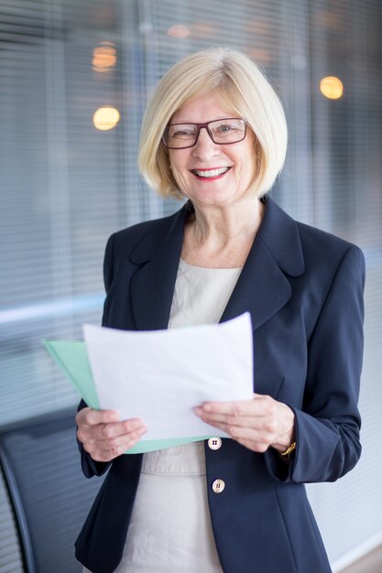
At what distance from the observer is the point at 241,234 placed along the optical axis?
159 centimetres

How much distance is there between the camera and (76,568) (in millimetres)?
1884

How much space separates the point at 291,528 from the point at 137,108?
1.72m

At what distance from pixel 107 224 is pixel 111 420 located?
4.75 feet

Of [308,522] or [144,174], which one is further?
[144,174]

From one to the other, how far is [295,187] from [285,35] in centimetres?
68

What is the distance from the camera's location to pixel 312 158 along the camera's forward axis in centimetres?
350

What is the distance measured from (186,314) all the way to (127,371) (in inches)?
16.3

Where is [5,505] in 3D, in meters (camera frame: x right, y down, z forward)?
(-0.57, 0.67, 2.28)

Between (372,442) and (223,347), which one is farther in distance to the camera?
(372,442)

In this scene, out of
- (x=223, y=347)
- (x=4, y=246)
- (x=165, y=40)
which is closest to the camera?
(x=223, y=347)

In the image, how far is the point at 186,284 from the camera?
1571 millimetres

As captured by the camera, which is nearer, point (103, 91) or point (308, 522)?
point (308, 522)

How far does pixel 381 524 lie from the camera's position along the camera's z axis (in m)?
3.91

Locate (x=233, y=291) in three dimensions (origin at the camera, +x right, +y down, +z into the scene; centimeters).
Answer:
(8, 1, 148)

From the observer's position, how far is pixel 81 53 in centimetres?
246

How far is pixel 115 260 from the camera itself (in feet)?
5.60

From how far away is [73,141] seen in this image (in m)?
2.46

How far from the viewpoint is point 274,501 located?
1396mm

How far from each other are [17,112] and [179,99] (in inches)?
36.7

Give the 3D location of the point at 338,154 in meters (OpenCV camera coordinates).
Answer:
(0.72, -0.65, 3.66)

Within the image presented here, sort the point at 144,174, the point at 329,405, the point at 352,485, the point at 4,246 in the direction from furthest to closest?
the point at 352,485, the point at 4,246, the point at 144,174, the point at 329,405

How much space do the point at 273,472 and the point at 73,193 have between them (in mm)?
1392
